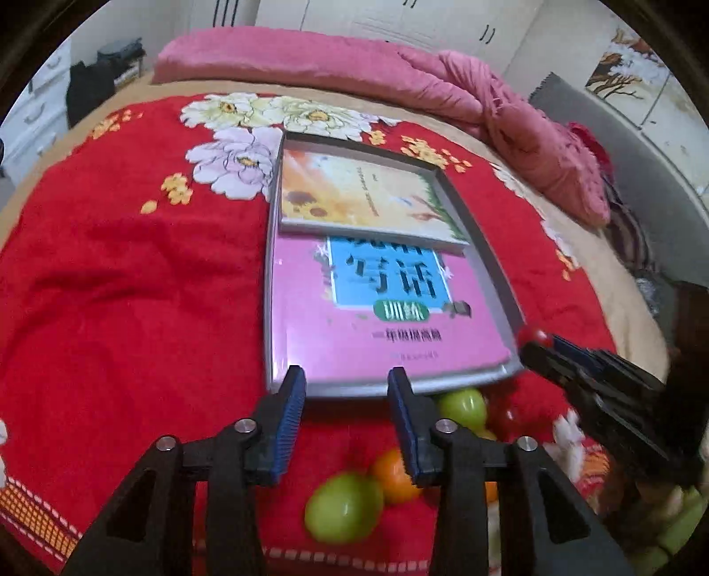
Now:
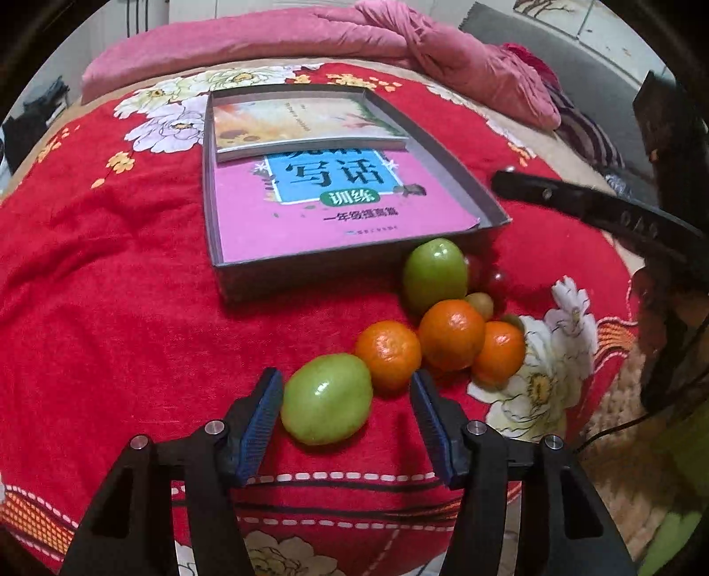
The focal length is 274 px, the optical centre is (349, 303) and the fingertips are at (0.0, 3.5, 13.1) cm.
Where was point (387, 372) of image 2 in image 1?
[396, 491]
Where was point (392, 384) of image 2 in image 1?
[397, 499]
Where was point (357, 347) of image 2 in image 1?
[375, 465]
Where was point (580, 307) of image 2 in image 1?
[573, 440]
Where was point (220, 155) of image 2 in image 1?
[283, 225]
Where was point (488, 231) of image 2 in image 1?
[514, 374]
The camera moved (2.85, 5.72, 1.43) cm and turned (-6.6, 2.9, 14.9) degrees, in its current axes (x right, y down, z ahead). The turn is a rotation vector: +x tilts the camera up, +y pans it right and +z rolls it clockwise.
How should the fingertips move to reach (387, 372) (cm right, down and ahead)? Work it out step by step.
Same point in image 1: (396, 491)
Lens distortion: too large to triangulate
Depth by eye ≈ 13.7 cm
Right of the camera ≈ 2.0 cm
Down from the camera ≈ 3.6 cm
From the fingertips = (right, down, depth) - fingertips = (2.0, 3.6, 13.7) - (0.0, 3.5, 13.1) = (2.0, 0.1, 0.6) cm
Between the fingers? maybe
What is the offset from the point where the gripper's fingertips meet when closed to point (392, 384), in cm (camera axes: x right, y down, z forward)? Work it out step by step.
Same point in image 1: (397, 499)
Lens distortion: too large to triangulate
Depth by eye ≈ 14.0 cm
Right of the camera ≈ 2.3 cm
Down from the camera ≈ 4.3 cm
From the fingertips = (right, down, depth) - fingertips = (2.3, 4.3, 14.0) - (0.0, 3.5, 13.1) = (2.3, 0.8, 0.9) cm
Between the fingers? maybe
